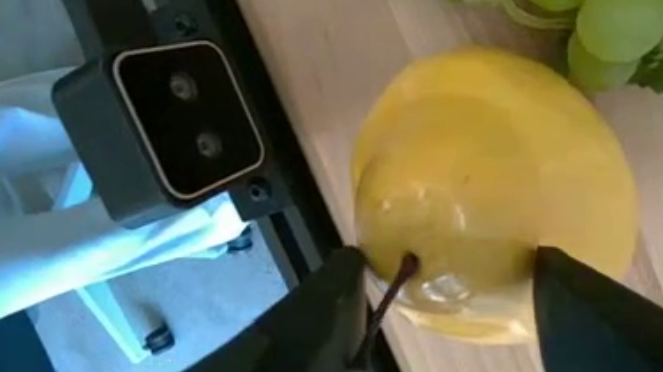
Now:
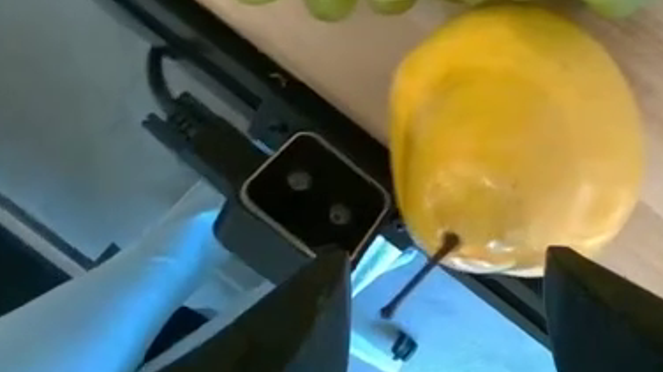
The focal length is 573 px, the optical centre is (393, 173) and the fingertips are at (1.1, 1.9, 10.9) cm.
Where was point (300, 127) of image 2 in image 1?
[209, 37]
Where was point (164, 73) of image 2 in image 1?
out of view
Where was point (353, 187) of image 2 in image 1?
[232, 123]
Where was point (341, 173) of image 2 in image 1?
[229, 105]
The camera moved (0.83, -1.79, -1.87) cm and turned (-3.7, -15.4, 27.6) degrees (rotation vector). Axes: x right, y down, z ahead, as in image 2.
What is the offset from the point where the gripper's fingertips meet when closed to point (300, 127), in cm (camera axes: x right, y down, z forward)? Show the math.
Match in image 1: (209, 37)
Lens distortion: small
With the camera's turn undone = (209, 37) rotated by (3.7, 15.4, -27.6) degrees = (314, 69)
Disparity in y = 69 - 127 = -58 px
Pixels from centre = 69 - 173 = -104 px
Depth = (focal length * move down - pixels from centre * move ahead) / disparity = (573 * (-1.79) - (-104) * (-1.87)) / (-58) = (-1025.67 - 194.48) / (-58) = -1220.15 / (-58) = 21.0 cm
Right of the camera = (x - centre x) * depth / focal length = (300 - 393) * 21.0 / 573 = -3.4 cm
Down from the camera = (y - centre y) * depth / focal length = (127 - 173) * 21.0 / 573 = -1.7 cm
From the fingertips = (right, down, depth) - fingertips = (-3.4, -1.7, 21.0) - (1.1, 1.9, 10.9) = (-4.5, -3.6, 10.1) cm
Between the fingers? no
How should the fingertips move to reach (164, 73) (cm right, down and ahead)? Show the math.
Match in image 1: out of view, so can't triangulate
Depth ≈ 22.0 cm
Right of the camera = (x - centre x) * depth / focal length = (164 - 393) * 22.0 / 573 = -8.8 cm
Down from the camera = (y - centre y) * depth / focal length = (73 - 173) * 22.0 / 573 = -3.8 cm
From the fingertips = (right, down, depth) - fingertips = (-8.8, -3.8, 22.0) - (1.1, 1.9, 10.9) = (-9.9, -5.7, 11.1) cm
Between the fingers? no
